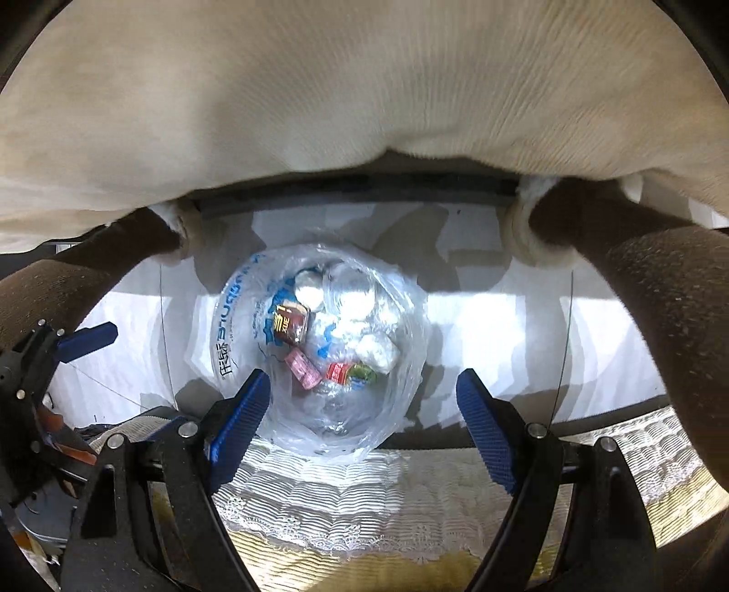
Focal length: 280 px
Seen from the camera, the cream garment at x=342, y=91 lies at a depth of 3 in.
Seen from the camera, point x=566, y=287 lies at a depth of 14 in.
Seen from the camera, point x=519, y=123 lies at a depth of 3 in.
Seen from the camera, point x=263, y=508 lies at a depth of 8 in.
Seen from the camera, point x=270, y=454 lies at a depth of 12 in.
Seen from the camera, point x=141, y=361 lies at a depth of 21 in.
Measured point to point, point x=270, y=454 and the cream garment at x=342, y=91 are 15 in apart.
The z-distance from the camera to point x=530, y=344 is 14 in.
